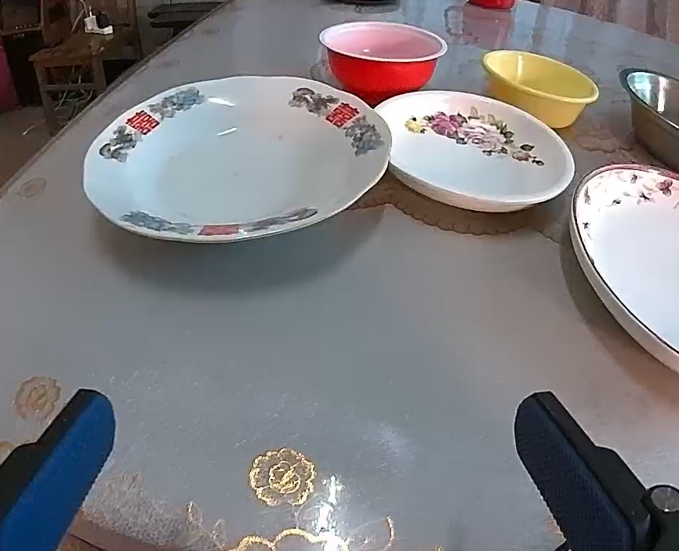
In this picture, how far from the camera is the point at (27, 106) (cm)? Digits only.
=> 211.7
which one is more distant the point at (298, 390) or the point at (23, 282)
=> point at (23, 282)
Let me know the depth of the point at (230, 21). In cm, please. Digits only.
=> 59.0
Tell me the distance from the camera to the point at (631, 402). In cm, please. Digits only.
=> 20.4
Say which is more distant from the camera: the point at (340, 47) or the point at (161, 52).
=> point at (161, 52)
Can you measure the point at (27, 106) to the point at (298, 390) (cm)? Digits only.
=> 272.4
How far are the point at (340, 47) and the point at (631, 402) from each other (cm)? Digits only.
=> 37.7
Q: distance between the point at (230, 21) and the point at (23, 282) (cm)? Digits only.
=> 50.1
